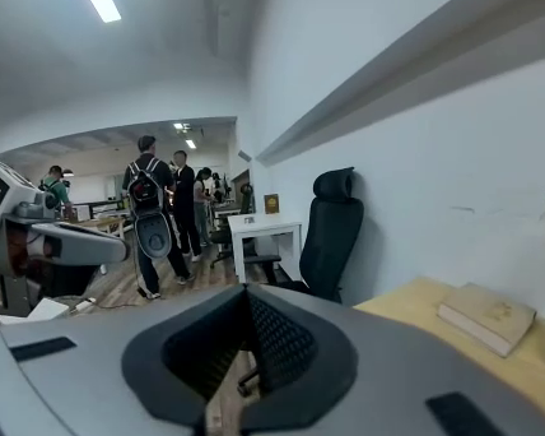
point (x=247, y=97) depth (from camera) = 8.4 ft.
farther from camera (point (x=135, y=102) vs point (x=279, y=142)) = Point (x=135, y=102).
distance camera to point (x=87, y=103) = 6.1 ft.
